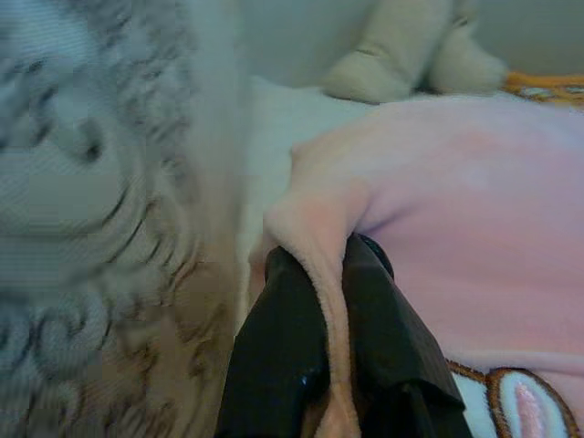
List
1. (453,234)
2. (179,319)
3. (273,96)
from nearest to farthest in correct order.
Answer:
(453,234) → (179,319) → (273,96)

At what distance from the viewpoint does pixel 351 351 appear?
0.062 meters

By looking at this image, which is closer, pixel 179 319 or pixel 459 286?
pixel 459 286

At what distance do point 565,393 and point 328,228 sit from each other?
64 millimetres

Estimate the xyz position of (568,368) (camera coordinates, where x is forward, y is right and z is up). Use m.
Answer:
(0.086, 0.064, -0.034)

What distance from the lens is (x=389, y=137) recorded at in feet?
0.429

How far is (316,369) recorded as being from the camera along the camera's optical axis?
5.7cm

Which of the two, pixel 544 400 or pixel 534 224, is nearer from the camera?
pixel 544 400

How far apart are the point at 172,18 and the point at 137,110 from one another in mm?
104

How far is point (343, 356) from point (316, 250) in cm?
2.1

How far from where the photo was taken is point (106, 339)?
10.5 centimetres

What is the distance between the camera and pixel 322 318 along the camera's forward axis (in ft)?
0.210

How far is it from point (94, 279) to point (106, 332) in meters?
0.016

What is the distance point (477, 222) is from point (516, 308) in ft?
0.092

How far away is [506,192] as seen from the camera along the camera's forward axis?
121 millimetres

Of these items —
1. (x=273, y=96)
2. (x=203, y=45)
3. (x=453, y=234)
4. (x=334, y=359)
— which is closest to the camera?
(x=334, y=359)

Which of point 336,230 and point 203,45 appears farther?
point 203,45

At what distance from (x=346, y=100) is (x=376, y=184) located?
81.6 cm

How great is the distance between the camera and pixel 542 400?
0.262 feet

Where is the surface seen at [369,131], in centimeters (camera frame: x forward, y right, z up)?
(13.3, 2.8, 3.1)

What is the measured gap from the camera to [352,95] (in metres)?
0.904

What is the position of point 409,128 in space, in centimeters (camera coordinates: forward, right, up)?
(13.7, 4.3, 3.4)

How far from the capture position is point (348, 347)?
0.063 metres
